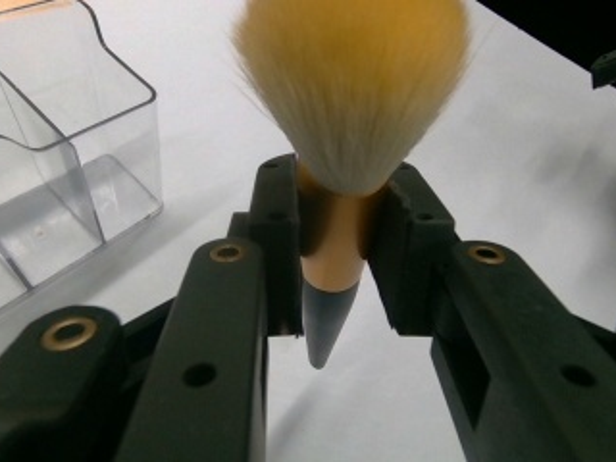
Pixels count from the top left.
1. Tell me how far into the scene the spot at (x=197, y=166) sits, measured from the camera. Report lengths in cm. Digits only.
28.1
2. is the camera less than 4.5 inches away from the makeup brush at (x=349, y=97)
yes
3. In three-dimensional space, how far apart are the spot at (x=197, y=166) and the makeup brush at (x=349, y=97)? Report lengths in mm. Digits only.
222
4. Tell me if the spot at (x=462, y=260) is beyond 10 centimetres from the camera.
no
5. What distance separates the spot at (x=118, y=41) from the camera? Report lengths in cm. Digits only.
33.1
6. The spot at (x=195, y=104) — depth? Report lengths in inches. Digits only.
12.3
